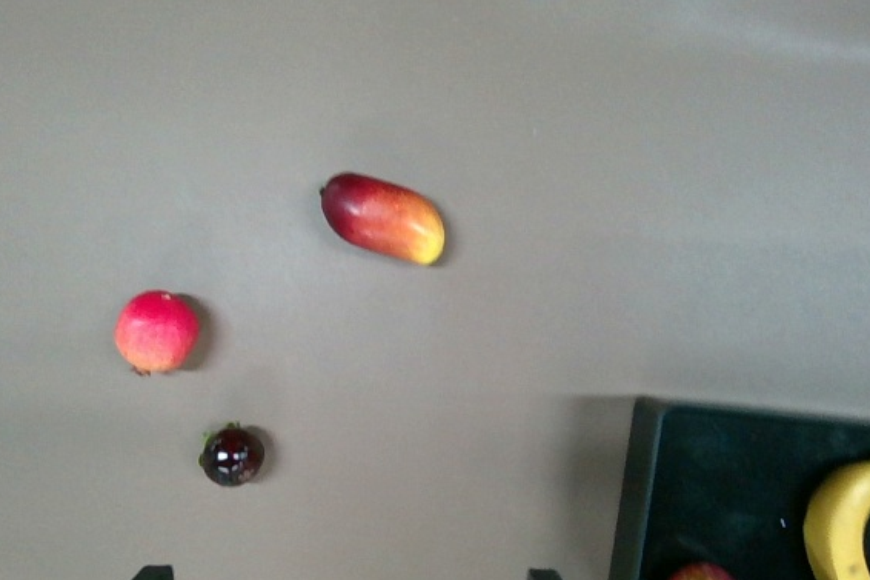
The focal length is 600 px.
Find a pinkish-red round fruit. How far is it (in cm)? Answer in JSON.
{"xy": [157, 330], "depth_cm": 55.5}
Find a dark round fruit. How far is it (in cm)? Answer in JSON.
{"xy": [232, 457], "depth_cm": 58.2}
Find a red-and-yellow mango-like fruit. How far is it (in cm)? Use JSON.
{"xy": [383, 219], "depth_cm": 52.8}
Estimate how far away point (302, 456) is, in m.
0.622
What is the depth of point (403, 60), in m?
0.562
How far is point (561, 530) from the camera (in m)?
0.596
